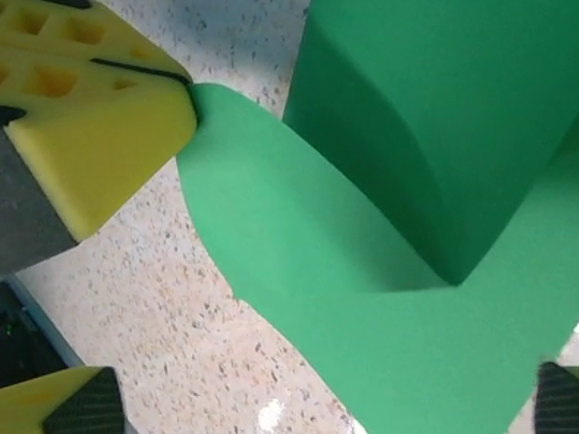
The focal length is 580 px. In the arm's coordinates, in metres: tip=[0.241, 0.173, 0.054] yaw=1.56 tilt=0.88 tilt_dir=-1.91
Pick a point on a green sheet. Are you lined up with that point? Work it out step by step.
Green sheet: pixel (431, 359)
Going straight down, the gripper lands at: (497, 310)
Gap right in the image ≈ -0.018 m
Gap up in the image ≈ -0.019 m
Image right, in the arm's axes = (cos(yaw), sin(yaw)) = (cos(1.56), sin(1.56)) = (0.011, 1.000)
Image up, in the arm's axes = (-sin(yaw), cos(yaw)) = (-1.000, 0.011)
Move = gap right * image right + gap up * image up = -0.018 * (0.011, 1.000) + (-0.019) * (-1.000, 0.011) = (0.019, -0.018) m
Goal = tip + move = (0.241, 0.173) + (0.019, -0.018) = (0.260, 0.155) m
Distance to move = sqrt(0.019^2 + (-0.018)^2) = 0.026 m
Lined up (within 0.02 m)? 0.026 >= 0.02, so no
